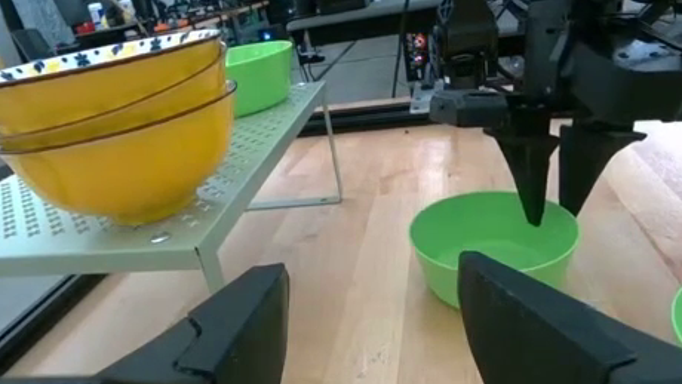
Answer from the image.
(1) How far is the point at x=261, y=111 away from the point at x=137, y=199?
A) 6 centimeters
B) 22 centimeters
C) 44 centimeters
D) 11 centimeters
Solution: B) 22 centimeters
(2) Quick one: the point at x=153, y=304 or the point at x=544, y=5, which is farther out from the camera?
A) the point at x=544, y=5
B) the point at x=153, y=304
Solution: B) the point at x=153, y=304
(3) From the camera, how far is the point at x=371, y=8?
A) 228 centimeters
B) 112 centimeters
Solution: B) 112 centimeters
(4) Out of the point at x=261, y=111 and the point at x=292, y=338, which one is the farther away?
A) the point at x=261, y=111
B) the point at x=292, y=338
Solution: A) the point at x=261, y=111
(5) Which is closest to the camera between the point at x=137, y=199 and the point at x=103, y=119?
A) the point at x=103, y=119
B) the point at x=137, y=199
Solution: A) the point at x=103, y=119
